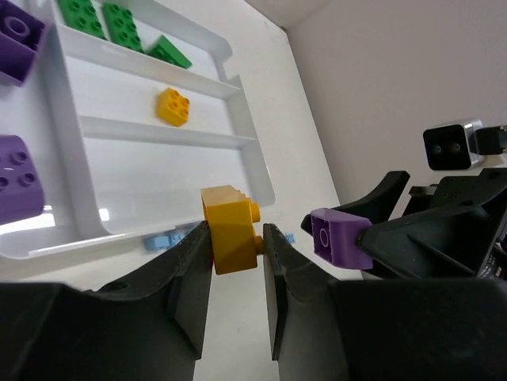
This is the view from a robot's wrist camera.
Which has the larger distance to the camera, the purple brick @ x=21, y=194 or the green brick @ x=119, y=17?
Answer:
the green brick
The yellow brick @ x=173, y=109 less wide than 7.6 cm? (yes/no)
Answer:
yes
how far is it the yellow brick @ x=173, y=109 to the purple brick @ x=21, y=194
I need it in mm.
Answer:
181 mm
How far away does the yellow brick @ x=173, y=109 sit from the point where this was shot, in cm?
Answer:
34.6 cm
